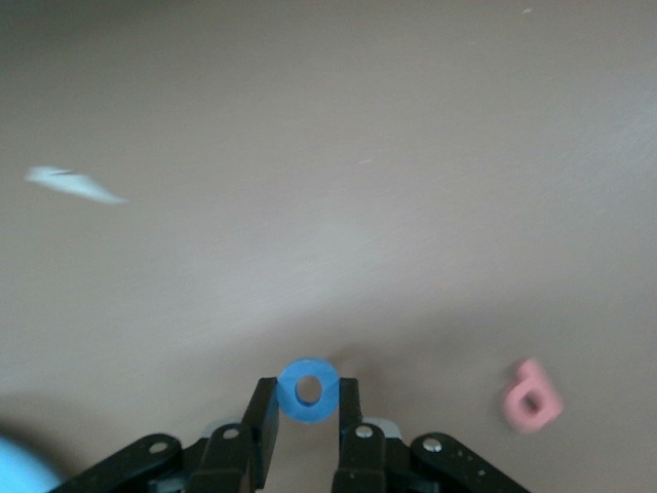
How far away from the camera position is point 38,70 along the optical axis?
241mm

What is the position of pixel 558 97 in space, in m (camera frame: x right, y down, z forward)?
(0.140, -0.095, 0.243)

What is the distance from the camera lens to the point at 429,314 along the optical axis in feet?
0.735

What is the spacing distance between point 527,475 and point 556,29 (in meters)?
0.266

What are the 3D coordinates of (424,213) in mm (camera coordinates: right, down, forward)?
(54, -22, 232)

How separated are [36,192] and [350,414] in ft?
0.734

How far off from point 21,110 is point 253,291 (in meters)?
0.179

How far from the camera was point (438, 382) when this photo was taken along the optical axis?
0.219m

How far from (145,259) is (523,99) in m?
0.245

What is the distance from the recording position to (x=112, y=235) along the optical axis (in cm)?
22.8

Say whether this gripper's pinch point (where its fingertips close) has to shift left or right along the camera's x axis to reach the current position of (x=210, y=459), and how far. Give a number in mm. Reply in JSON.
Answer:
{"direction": "left", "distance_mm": 21}

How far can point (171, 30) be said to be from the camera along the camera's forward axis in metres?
0.246

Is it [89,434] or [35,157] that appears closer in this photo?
[89,434]

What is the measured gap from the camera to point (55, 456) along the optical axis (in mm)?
210

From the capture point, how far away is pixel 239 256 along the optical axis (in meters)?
0.227

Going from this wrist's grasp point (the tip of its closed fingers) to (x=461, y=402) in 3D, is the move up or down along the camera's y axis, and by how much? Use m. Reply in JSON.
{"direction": "down", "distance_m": 0.021}

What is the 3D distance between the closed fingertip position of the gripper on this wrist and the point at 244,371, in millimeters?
66

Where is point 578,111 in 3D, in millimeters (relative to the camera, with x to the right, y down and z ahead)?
(151, -86, 242)

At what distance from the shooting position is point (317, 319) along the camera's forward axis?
0.731ft

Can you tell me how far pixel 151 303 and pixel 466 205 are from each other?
189 mm

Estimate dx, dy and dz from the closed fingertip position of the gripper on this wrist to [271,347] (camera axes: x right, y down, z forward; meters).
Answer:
(-0.023, -0.009, 0.056)

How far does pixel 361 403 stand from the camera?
0.712 ft

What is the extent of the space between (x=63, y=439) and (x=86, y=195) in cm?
13.5
